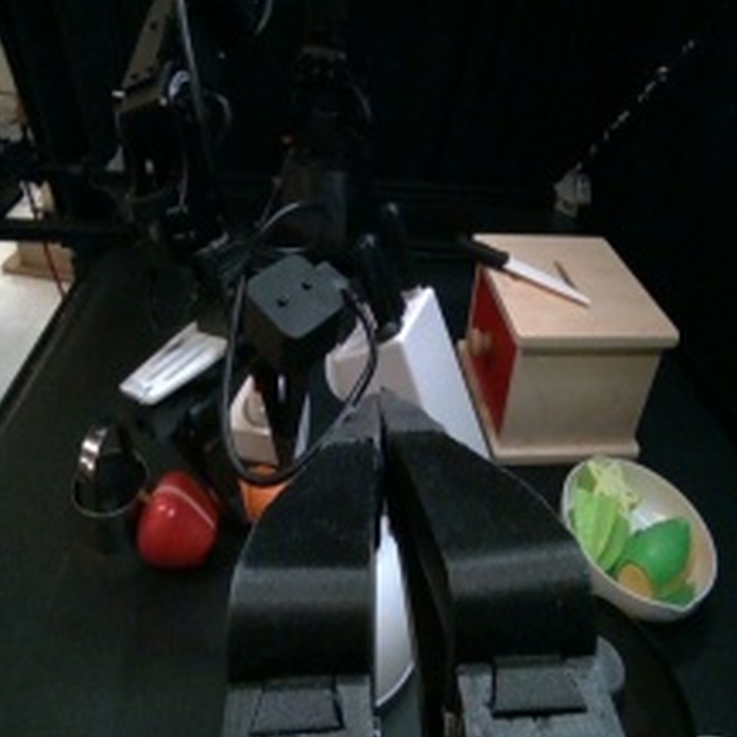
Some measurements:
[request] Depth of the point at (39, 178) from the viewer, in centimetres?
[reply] Depth: 83.3 centimetres.
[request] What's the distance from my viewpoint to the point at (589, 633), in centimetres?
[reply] I'd estimate 7.3 centimetres.
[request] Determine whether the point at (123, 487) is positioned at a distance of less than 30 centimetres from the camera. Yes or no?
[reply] no
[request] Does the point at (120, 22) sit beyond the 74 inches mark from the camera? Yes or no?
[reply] no
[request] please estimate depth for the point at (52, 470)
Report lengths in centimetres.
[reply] It's roughly 46.2 centimetres from the lens.
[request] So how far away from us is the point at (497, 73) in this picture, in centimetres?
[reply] The camera is 82.8 centimetres from the point at (497, 73).
